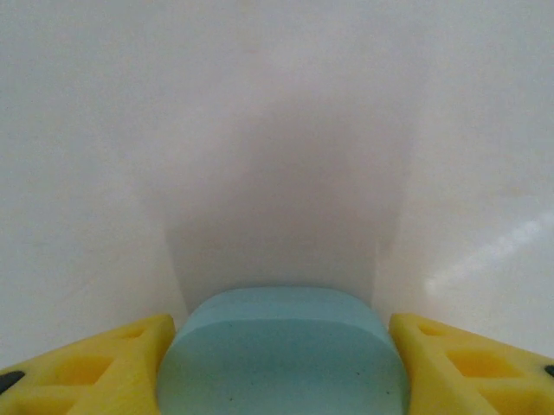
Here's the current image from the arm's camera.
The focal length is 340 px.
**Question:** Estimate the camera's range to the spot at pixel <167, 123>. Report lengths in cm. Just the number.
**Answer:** 9.1

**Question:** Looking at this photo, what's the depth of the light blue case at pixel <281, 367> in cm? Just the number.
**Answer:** 7.5

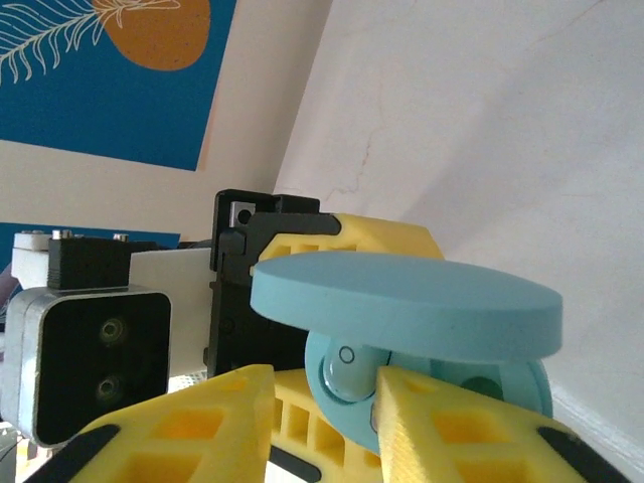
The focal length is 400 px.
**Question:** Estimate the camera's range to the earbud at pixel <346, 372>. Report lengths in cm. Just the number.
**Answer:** 9.2

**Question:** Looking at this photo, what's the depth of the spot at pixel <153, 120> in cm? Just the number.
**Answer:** 61.8

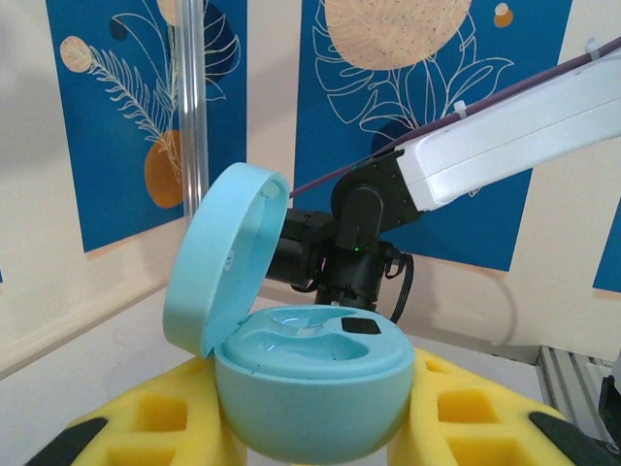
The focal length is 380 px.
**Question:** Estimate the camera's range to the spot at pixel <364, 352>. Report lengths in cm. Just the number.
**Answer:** 7.3

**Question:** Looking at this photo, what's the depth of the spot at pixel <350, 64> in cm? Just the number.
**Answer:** 67.1

